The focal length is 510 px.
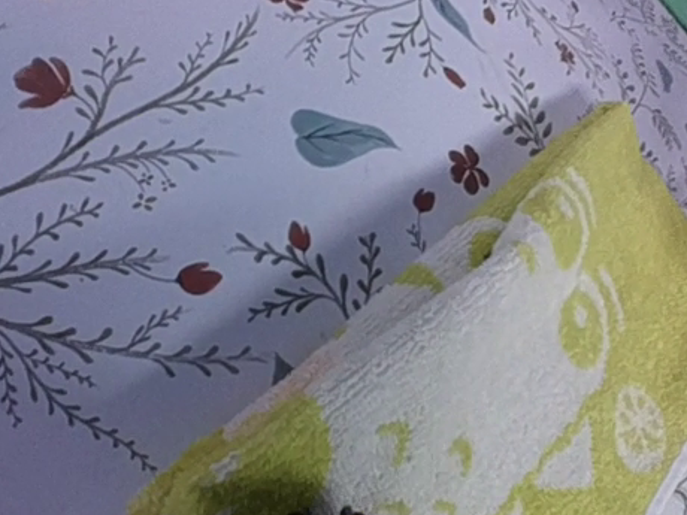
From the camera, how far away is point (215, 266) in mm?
115

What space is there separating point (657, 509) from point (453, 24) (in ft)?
0.628

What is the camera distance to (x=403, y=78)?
0.520 feet

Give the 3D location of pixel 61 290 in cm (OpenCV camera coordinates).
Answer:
(-6.1, 0.7, 9.8)

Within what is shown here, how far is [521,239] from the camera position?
0.126 m

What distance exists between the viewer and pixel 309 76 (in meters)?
0.142

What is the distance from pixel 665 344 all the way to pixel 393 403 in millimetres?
126

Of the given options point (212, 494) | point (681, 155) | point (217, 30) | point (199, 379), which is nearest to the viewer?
point (212, 494)

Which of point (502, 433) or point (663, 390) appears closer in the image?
point (502, 433)

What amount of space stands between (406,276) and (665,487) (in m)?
0.122

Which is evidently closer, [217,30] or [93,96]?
[93,96]

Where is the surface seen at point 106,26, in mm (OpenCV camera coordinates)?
(-64, -64, 119)

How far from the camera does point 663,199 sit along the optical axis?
188mm

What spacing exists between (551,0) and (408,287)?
0.195 meters

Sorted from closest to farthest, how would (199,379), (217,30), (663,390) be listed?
(199,379)
(217,30)
(663,390)

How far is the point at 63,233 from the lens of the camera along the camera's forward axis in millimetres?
102

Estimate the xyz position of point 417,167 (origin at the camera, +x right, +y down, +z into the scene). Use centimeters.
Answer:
(2.2, -2.7, 15.0)

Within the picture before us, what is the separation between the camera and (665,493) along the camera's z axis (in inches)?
5.50

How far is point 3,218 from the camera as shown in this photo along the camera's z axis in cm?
9.6

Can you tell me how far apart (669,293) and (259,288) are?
6.22 inches

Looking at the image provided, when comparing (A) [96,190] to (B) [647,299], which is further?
(B) [647,299]

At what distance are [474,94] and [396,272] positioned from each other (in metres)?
0.079

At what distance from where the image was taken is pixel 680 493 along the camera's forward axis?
17.1cm
